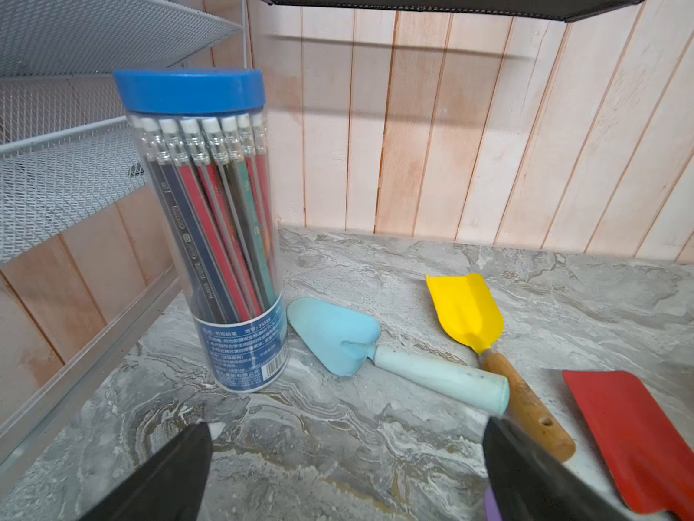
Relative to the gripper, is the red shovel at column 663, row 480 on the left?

no

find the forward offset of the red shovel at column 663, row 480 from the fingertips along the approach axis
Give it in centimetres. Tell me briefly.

About 5.1 centimetres along the axis.

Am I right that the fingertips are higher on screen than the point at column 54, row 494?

Yes.

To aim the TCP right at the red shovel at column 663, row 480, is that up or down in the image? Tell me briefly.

It's down.

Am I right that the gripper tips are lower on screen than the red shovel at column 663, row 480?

No.

